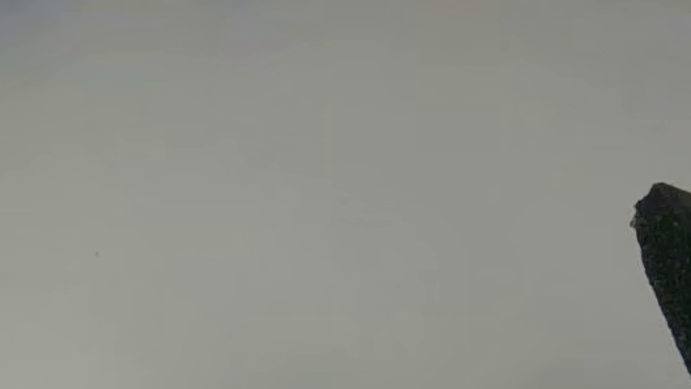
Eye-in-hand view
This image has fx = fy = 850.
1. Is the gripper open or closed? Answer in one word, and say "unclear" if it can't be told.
Unclear
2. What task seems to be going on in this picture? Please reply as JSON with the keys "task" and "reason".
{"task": "unclear", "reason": "only a plain grey surface and a dark, rough-textured shape at the right edge are visible"}
3. Guess how far the spot located at 261,160 is from the lens. I need it in centimetres. Use a full sentence.
The spot located at 261,160 appears at a camera distance of 35.8 centimetres.
4. Estimate the camera's range to the surface at 533,358. I need it in centimetres. Use a full sentence.
The camera is separated from the surface at 533,358 by 27.8 centimetres.
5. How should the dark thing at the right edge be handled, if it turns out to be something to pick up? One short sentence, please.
Get a fuller view of it first, then grip it gently, since its surface looks rough and most of it may be out of frame.
6. depth of the surface at 637,318
I need it in centimetres. Use a full sentence.
Measured from the camera, the surface at 637,318 is 29.4 centimetres away.
7. How far is the surface at 151,170 from where the picture was taken (centimetres)? Use a full sentence.
Along the camera's viewing axis, the surface at 151,170 is 35.2 centimetres out.
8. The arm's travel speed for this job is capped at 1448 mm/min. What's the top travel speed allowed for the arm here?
1448 mm/min
